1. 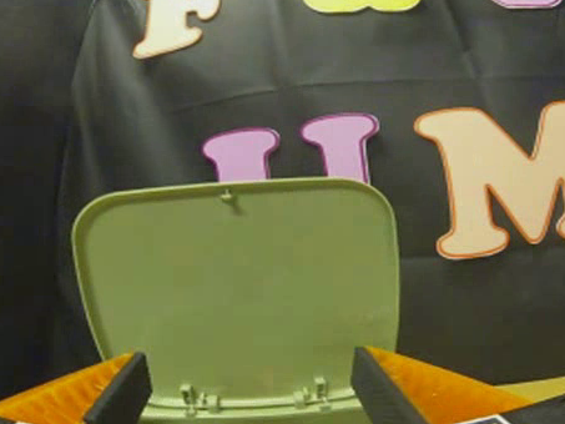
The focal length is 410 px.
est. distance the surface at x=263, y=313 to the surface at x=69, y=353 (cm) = 73.8
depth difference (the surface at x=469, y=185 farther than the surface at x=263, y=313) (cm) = 33.4
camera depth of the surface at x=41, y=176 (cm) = 70.0
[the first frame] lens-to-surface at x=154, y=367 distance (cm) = 22.7
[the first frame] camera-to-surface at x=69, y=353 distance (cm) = 72.9
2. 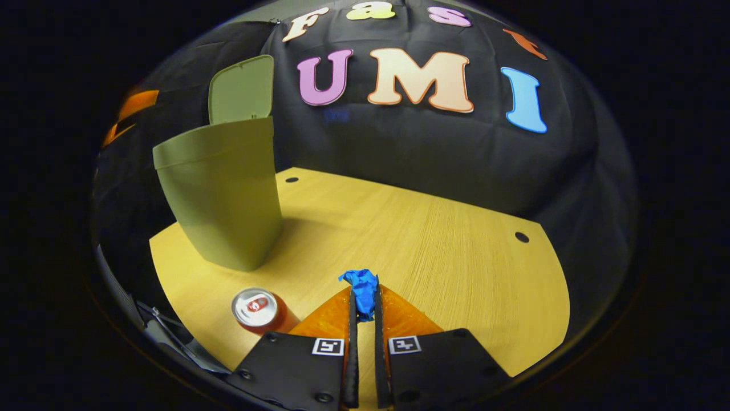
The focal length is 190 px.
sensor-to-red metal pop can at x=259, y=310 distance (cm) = 14.0
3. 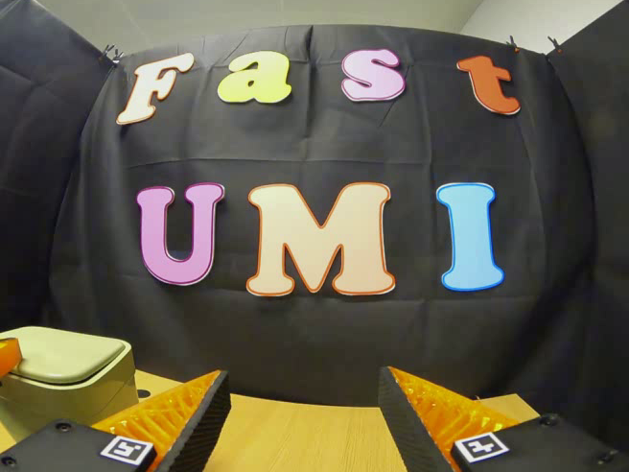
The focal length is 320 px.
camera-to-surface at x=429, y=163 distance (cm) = 73.5
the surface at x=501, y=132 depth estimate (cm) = 72.7
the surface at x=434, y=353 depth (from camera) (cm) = 65.6
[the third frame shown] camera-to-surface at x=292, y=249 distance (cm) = 73.0
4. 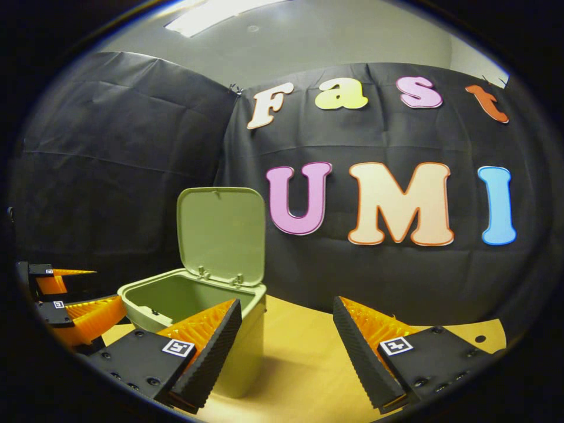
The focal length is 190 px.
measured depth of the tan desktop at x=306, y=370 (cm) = 30.3
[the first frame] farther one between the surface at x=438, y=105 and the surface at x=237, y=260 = surface at x=438, y=105
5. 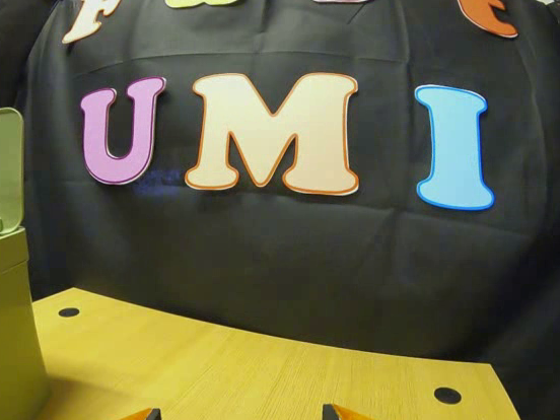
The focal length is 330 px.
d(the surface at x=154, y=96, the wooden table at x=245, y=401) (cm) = 75.5
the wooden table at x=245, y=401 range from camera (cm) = 41.3
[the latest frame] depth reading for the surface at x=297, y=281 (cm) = 66.8
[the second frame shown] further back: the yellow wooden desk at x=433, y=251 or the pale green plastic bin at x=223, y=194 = yellow wooden desk
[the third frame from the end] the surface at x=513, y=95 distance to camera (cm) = 74.7
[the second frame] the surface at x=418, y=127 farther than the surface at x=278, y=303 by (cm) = 37.1
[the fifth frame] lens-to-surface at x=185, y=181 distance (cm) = 72.1
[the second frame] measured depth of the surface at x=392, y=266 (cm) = 33.7
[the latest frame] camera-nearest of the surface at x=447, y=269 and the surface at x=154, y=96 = surface at x=447, y=269
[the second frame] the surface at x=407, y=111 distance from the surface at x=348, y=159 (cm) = 32.0
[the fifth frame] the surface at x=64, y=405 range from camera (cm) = 32.2
